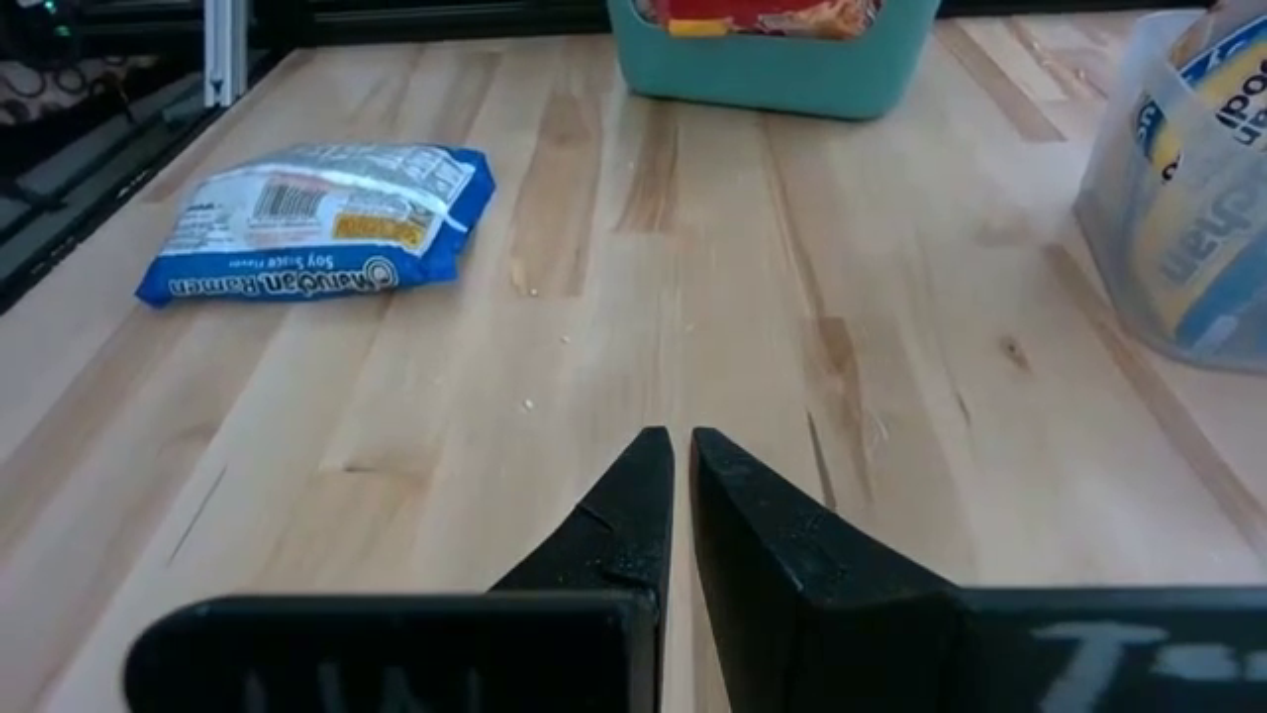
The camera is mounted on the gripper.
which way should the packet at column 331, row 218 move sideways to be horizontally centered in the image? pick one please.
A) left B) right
B
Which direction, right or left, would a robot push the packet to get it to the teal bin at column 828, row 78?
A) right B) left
A
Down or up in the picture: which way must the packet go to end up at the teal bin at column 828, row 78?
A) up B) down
A
